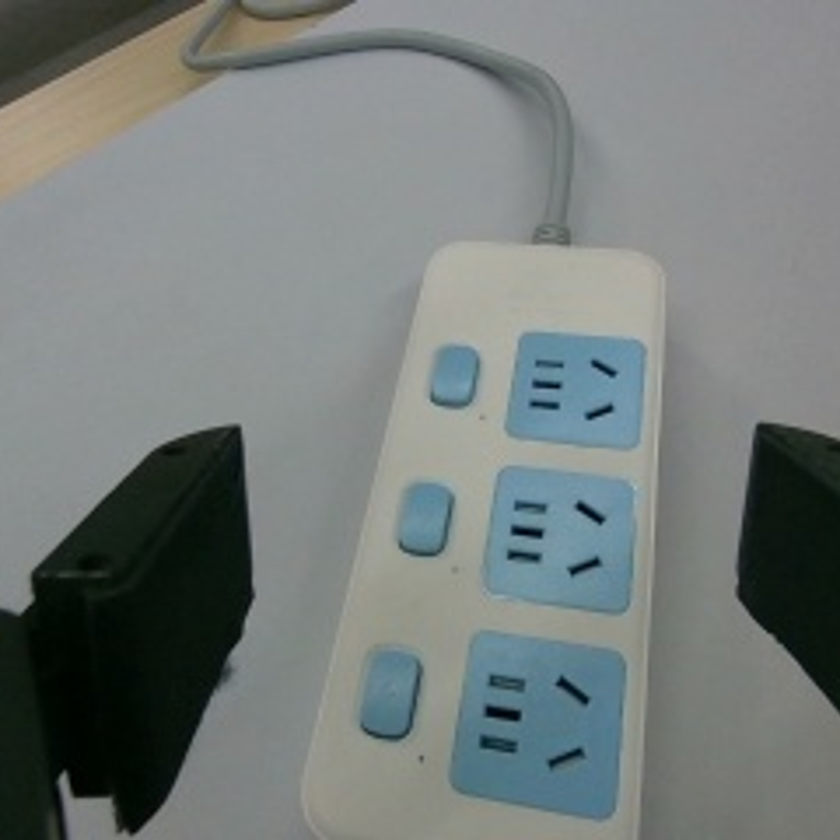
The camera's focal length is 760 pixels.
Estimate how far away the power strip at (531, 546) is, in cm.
18.3
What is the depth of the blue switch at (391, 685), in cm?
15.7
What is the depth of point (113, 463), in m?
0.243
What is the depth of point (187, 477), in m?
0.087
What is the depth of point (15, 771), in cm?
5.3
